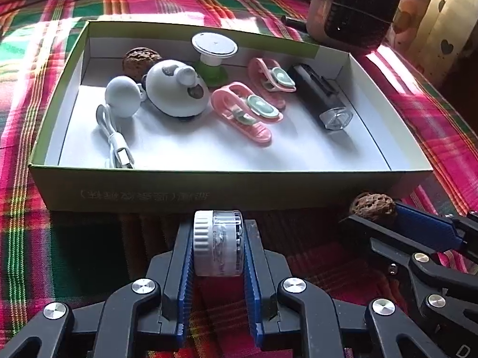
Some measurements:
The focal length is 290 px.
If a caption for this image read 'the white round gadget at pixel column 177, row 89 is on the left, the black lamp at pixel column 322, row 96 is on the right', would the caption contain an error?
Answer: no
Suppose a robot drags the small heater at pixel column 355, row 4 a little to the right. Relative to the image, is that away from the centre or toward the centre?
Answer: away from the centre
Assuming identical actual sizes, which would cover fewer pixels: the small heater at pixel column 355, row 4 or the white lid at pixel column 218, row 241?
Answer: the small heater
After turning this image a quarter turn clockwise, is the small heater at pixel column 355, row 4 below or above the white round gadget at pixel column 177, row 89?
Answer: below
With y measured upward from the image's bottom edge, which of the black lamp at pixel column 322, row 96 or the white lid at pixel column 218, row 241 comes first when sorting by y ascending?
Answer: the white lid
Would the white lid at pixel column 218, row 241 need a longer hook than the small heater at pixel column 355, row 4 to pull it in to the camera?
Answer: no
